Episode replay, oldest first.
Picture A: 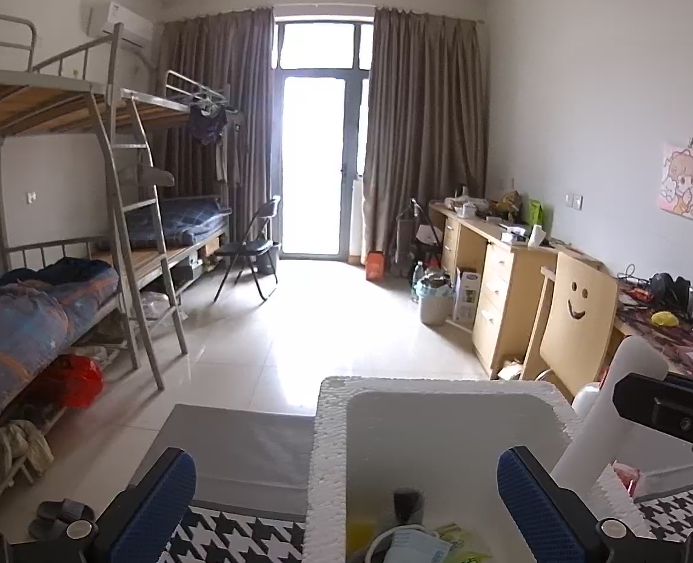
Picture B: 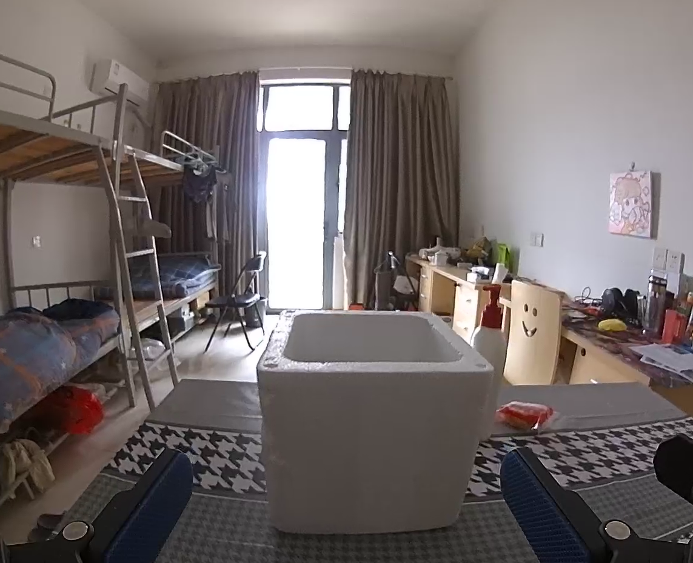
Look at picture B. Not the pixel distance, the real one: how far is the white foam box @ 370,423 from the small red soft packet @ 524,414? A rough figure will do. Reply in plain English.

Straight-line distance, the white foam box @ 370,423 to the small red soft packet @ 524,414: 1ft.

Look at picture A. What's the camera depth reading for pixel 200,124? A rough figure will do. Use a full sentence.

Along the camera's viewing axis, pixel 200,124 is 8ft out.

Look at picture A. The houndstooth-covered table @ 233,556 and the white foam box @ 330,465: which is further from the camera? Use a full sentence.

Between the houndstooth-covered table @ 233,556 and the white foam box @ 330,465, the object deeper in the scene is the houndstooth-covered table.

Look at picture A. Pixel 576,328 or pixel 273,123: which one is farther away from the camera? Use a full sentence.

Ranking pixel 576,328 and pixel 273,123 by depth, the farther comes out as pixel 273,123.

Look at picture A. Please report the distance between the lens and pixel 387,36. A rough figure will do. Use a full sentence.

The camera depth at pixel 387,36 is 10ft.

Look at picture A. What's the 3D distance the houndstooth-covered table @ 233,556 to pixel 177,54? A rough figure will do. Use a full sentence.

The segment joining the houndstooth-covered table @ 233,556 and pixel 177,54 has a length of 14ft.

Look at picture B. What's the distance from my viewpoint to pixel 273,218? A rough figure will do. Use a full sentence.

The range from the camera to pixel 273,218 is 13ft.

